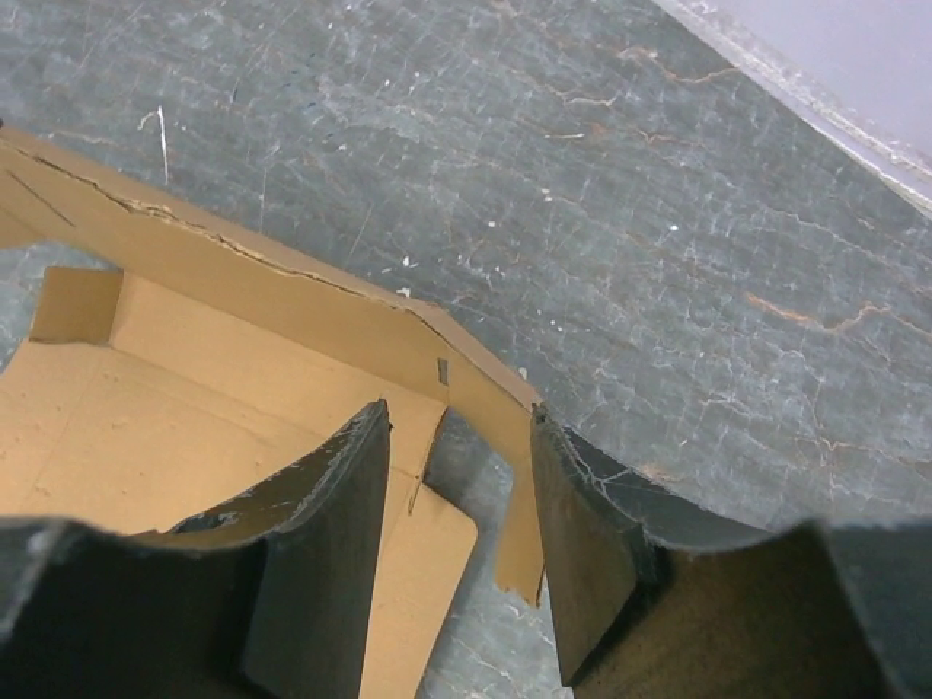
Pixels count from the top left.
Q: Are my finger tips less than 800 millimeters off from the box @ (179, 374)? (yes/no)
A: Yes.
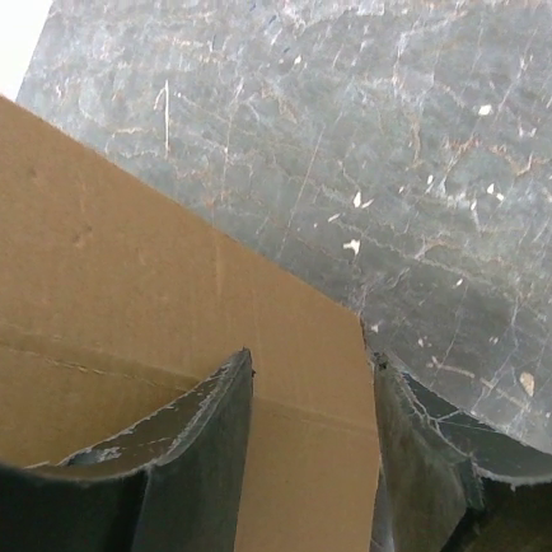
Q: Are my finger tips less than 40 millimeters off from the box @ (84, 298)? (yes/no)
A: No.
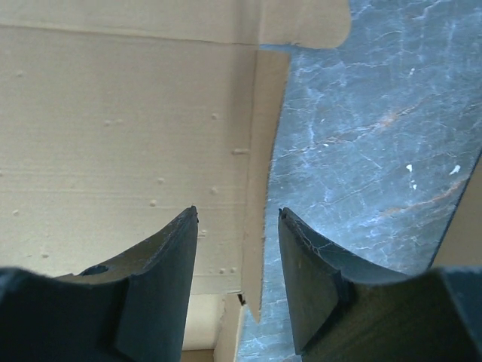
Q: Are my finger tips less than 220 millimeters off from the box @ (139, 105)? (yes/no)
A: Yes.
